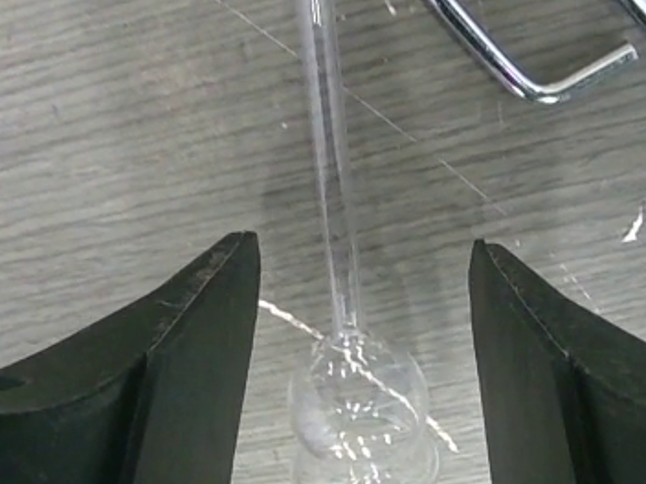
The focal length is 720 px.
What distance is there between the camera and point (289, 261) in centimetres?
16.6

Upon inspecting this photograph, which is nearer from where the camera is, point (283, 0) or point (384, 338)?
point (283, 0)

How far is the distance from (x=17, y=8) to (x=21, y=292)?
0.223 ft

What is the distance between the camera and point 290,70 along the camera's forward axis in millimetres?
146

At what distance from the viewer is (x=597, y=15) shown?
0.439ft

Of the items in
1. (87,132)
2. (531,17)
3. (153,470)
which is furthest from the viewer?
(87,132)

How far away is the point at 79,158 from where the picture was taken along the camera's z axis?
0.16m

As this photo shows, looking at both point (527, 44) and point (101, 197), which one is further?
point (101, 197)

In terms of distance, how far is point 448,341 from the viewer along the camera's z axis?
17.2cm

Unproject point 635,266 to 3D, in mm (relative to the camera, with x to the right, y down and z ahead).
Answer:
(70, 6, 158)

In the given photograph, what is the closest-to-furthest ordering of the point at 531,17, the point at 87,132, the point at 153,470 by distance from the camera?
the point at 153,470 < the point at 531,17 < the point at 87,132

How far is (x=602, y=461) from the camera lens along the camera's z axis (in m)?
0.07

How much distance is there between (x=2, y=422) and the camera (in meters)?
0.05

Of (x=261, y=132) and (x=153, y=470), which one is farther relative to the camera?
(x=261, y=132)

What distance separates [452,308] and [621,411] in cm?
10.6

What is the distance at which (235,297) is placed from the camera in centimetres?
12.9

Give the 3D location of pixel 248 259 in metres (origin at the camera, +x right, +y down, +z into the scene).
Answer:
(-0.014, 0.003, 0.143)

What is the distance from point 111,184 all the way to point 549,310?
0.10 meters

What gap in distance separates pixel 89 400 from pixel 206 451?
0.04 m

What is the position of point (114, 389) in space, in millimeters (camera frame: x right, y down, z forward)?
(-21, 15, 76)

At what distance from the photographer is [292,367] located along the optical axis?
180 mm

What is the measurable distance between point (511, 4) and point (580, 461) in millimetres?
93

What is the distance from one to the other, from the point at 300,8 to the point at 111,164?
0.06 metres
